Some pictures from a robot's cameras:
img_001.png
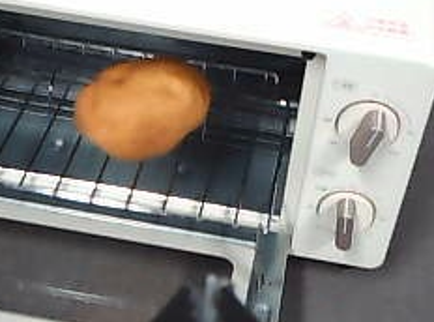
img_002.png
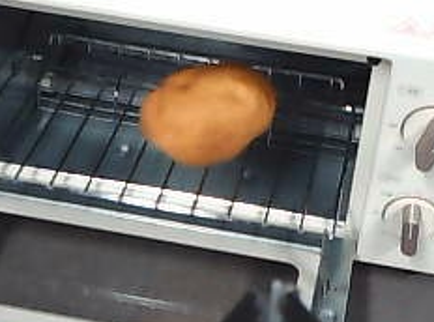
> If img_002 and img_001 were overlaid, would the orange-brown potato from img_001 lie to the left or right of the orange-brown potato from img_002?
Left.
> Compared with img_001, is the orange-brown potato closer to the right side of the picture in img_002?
Yes.
